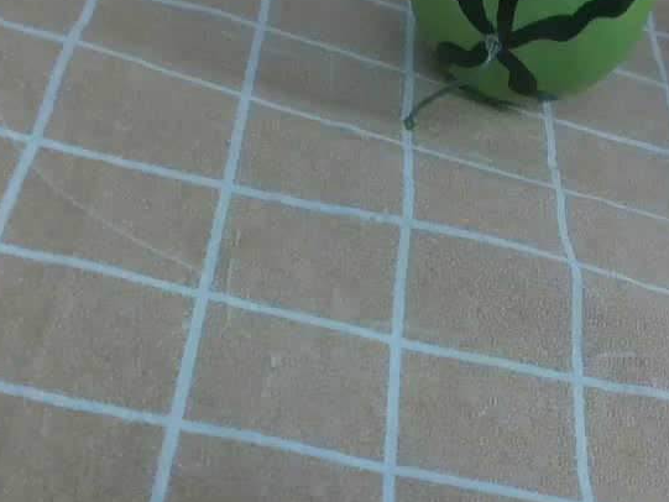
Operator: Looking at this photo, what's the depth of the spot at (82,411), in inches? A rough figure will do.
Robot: approx. 9 in
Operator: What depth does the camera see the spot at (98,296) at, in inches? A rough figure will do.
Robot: approx. 10 in
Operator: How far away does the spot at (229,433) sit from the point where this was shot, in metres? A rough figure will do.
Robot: approx. 0.24 m
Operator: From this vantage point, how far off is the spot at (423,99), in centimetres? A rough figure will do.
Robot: approx. 35 cm
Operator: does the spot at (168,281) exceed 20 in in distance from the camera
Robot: no
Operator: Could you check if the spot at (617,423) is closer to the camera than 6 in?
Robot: no
